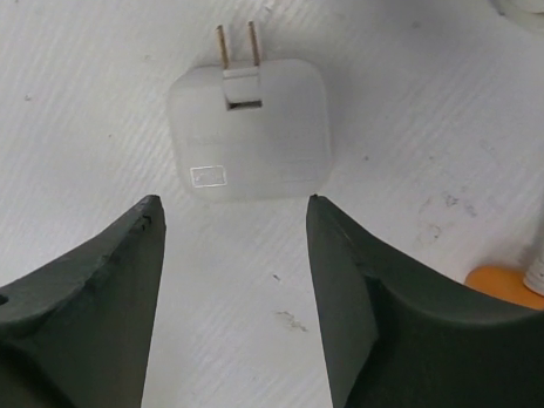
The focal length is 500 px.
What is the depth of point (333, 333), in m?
0.110
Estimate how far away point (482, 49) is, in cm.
19.2
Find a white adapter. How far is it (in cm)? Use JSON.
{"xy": [249, 117], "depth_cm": 20.4}
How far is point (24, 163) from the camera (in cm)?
24.2
